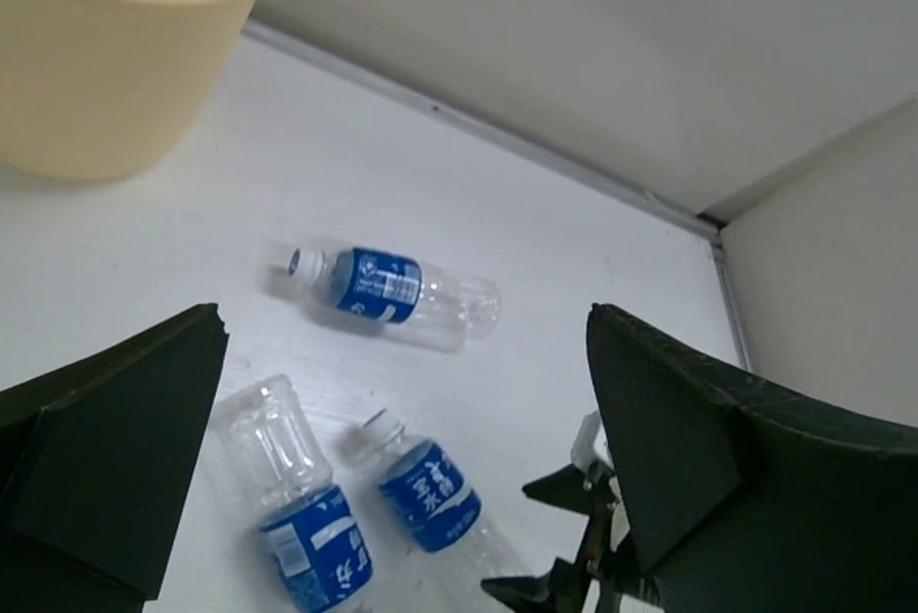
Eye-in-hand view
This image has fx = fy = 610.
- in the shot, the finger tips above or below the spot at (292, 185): below
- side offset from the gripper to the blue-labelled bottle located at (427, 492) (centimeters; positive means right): 0.7
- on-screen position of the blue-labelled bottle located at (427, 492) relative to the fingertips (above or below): below
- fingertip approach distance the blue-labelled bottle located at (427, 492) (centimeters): 7.0
